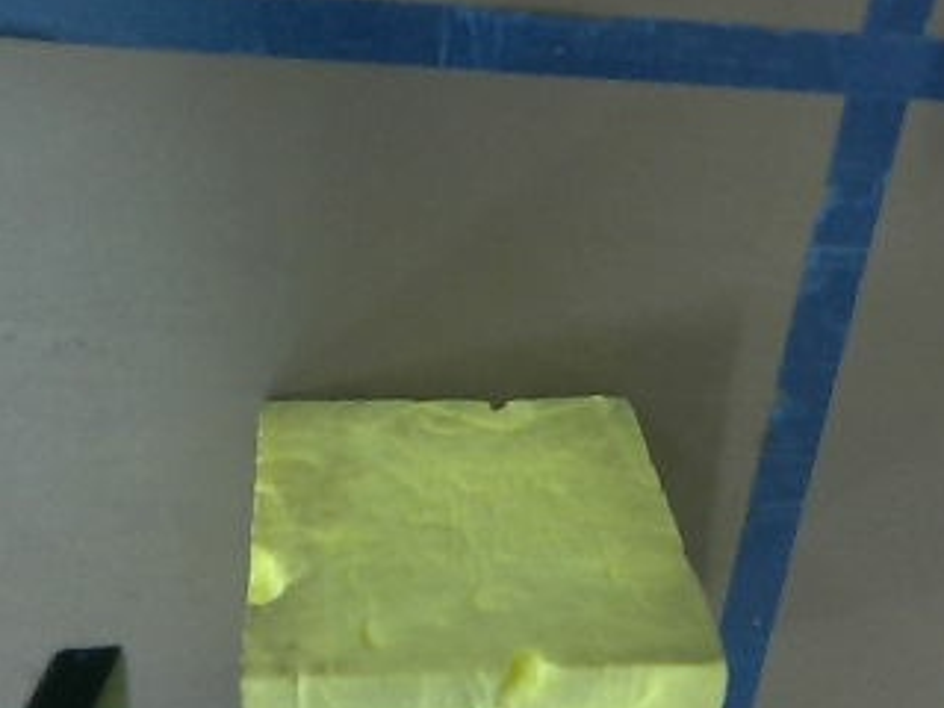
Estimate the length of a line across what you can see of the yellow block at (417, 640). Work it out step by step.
Actual span: about 5.9 cm
Edges: (243, 640), (718, 640)
Span in the image = 718 - 243 = 475 px
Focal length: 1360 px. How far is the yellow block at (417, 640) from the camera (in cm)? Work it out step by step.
Depth = focal length * actual span / span in the image = 1360 * 5.9 / 475 = 16.9 cm
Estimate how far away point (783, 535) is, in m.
0.24
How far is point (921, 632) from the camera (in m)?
0.25
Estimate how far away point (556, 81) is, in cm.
20.1
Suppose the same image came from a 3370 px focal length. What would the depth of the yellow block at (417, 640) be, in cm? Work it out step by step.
Depth = focal length * actual span / span in the image = 3370 * 5.9 / 475 = 41.9 cm
